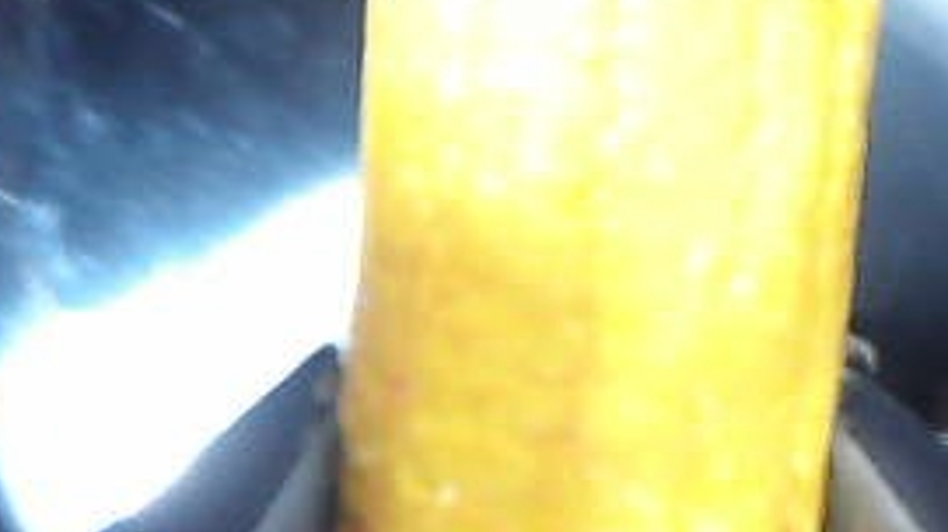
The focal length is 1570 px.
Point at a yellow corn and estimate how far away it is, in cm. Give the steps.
Location: (617, 127)
Edges: (364, 72), (868, 97)
Size in the image = √((868 - 364)² + (97 - 72)²) = 505 px
Actual size ≈ 3.2 cm
Distance = focal length × actual size / size in the image = 1570 × 3.2 / 505 = 9.9 cm
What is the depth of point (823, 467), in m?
0.104
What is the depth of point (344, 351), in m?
0.107
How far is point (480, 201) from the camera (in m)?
0.095
